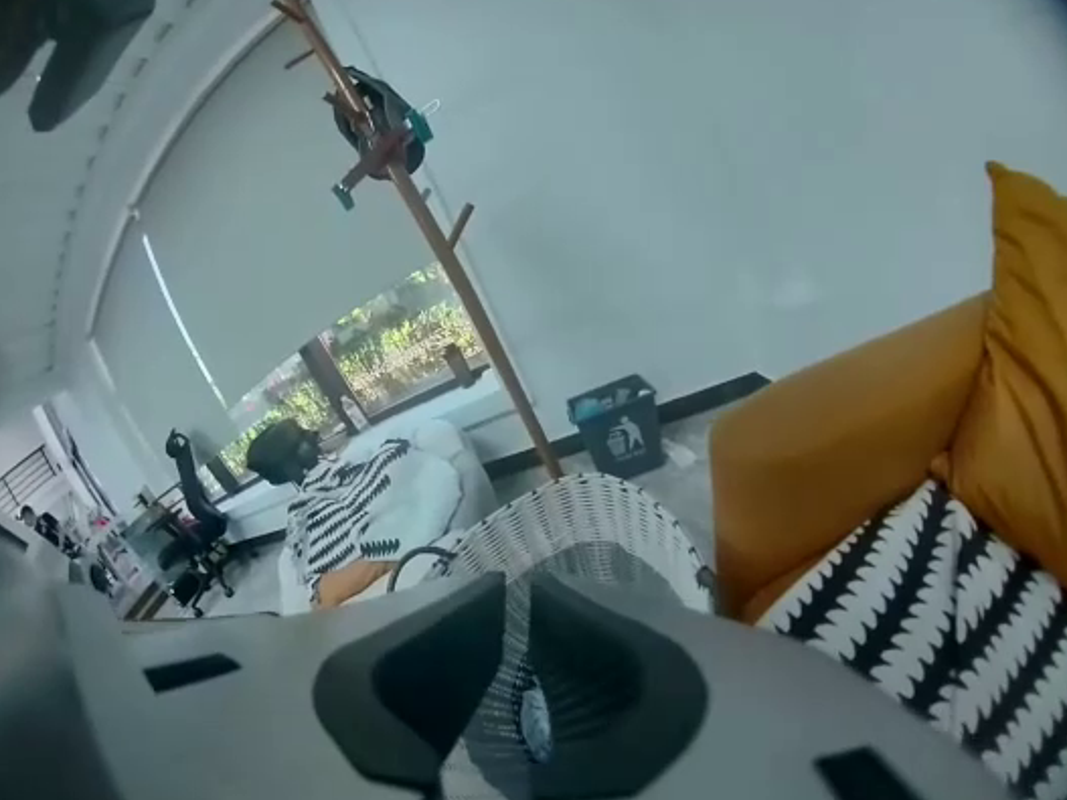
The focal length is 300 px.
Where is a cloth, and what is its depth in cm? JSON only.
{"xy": [373, 507], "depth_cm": 83.3}
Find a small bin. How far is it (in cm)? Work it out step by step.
Location: (616, 418)
Endpoints: (586, 443), (656, 415)
Apparent size = √((656 - 586)² + (443 - 415)²) = 75 px
True size ≈ 22.0 cm
Depth = focal length · true size / apparent size = 300 · 22.0 / 75 = 88.0 cm
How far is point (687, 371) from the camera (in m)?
1.012
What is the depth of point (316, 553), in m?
0.838
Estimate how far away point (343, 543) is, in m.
0.800
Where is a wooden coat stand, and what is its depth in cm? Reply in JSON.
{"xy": [385, 148], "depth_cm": 42.2}
